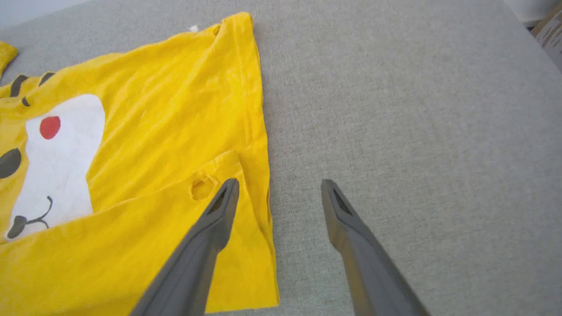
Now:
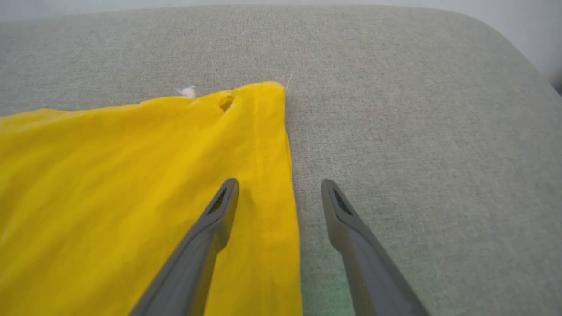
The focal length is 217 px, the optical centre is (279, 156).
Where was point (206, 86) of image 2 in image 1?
[204, 27]
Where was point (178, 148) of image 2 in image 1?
[193, 61]
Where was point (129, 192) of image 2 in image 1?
[170, 86]
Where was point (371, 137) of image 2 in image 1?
[313, 40]
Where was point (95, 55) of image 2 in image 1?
[130, 20]
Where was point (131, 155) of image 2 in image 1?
[167, 68]
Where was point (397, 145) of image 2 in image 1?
[330, 43]
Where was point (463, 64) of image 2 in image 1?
out of view
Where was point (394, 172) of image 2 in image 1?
[325, 58]
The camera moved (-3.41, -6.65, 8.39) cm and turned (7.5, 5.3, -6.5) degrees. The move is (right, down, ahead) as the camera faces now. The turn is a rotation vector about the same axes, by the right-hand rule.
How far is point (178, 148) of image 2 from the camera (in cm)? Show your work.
Match in image 1: (193, 61)
Lens distortion: small
With the camera's turn undone = (193, 61) rotated by (-7.5, -5.3, 6.5) degrees = (184, 80)
Parallax in y = 80 - 148 = -68 px
Pixels from centre = 80 - 156 = -76 px
Depth = (focal length * move down - pixels from centre * move ahead) / parallax = (217 * (-6.65) - (-76) * 8.39) / (-68) = (-1443.05 - (-637.64)) / (-68) = -805.41 / (-68) = 11.8 cm
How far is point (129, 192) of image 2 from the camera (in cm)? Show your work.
Match in image 1: (170, 86)
Lens distortion: small
With the camera's turn undone = (170, 86) rotated by (-7.5, -5.3, 6.5) degrees = (156, 101)
Parallax in y = 101 - 192 = -91 px
Pixels from centre = 101 - 156 = -55 px
Depth = (focal length * move down - pixels from centre * move ahead) / parallax = (217 * (-6.65) - (-55) * 8.39) / (-91) = (-1443.05 - (-461.45)) / (-91) = -981.6 / (-91) = 10.8 cm
